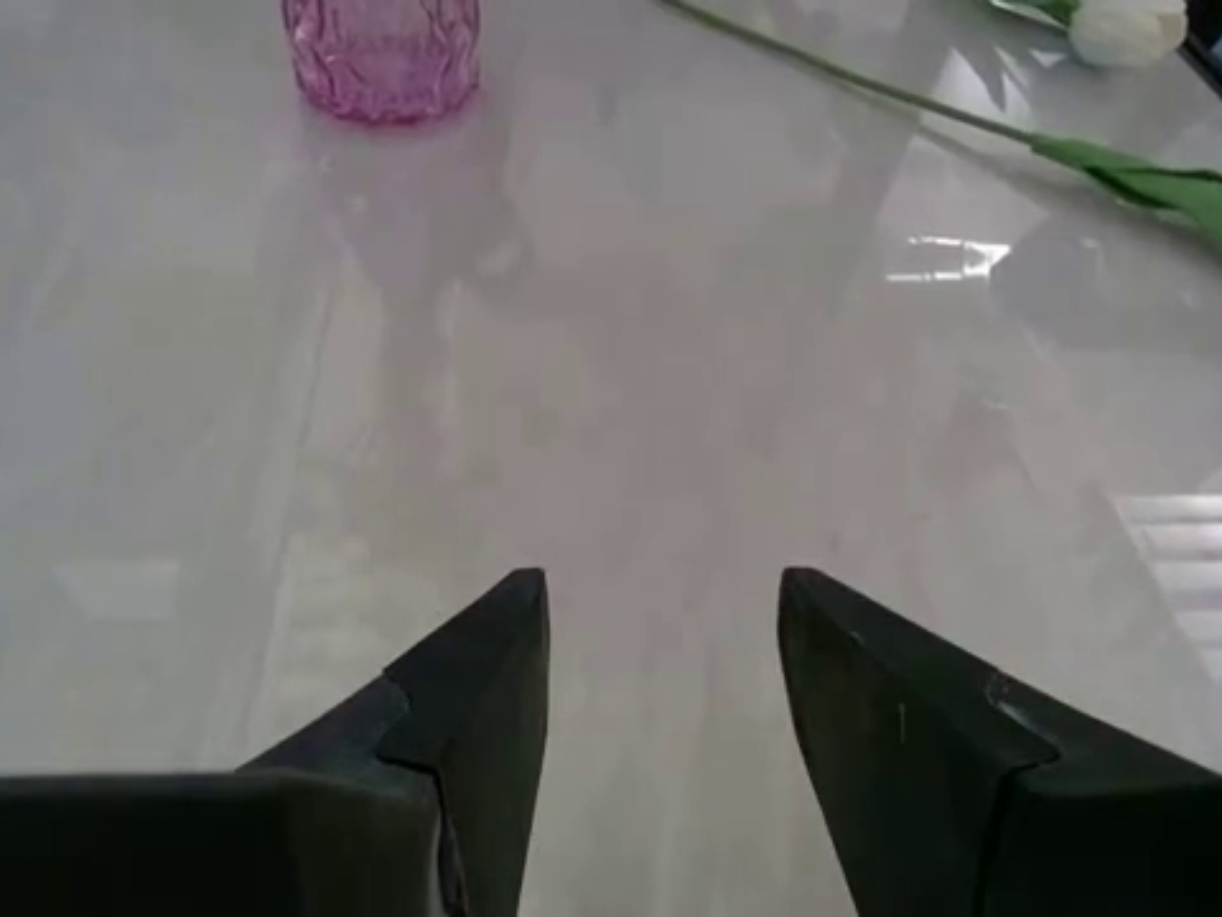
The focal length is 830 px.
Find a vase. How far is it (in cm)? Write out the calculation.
Position in the image: (378, 59)
Edge pixels: (294, 62), (477, 62)
Size in pixels = 477 - 294 = 183 px
Real size ~ 6.2 cm
Depth = focal length * real size / size in pixels = 830 * 6.2 / 183 = 28.1 cm
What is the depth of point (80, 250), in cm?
23.9
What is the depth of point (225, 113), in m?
0.29
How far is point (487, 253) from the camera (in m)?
0.26
